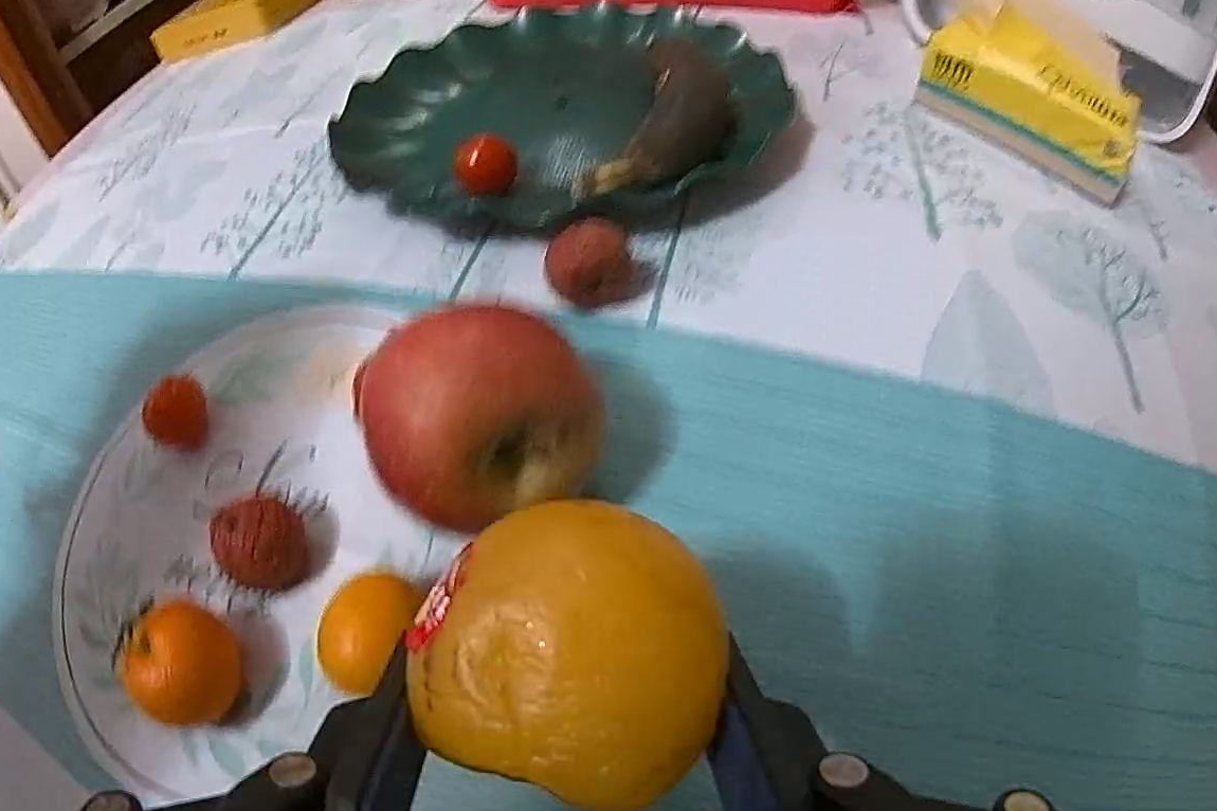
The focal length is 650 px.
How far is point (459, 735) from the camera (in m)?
0.087
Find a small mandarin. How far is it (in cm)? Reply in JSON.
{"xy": [183, 665], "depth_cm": 15.3}
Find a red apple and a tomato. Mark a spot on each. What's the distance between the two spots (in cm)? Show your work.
Red apple: pixel (479, 413), depth ≈ 14.7 cm
Tomato: pixel (485, 164), depth ≈ 25.4 cm
Offset across the image ≈ 12.1 cm
Depth offset = 25.4 - 14.7 = 10.7 cm
Distance = √(offset across the image² + depth offset²) = √(12.1² + 10.7²) = 16.2 cm
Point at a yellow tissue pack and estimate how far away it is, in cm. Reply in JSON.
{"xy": [1030, 104], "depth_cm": 23.8}
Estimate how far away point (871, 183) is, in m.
0.259
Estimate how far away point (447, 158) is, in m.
0.292
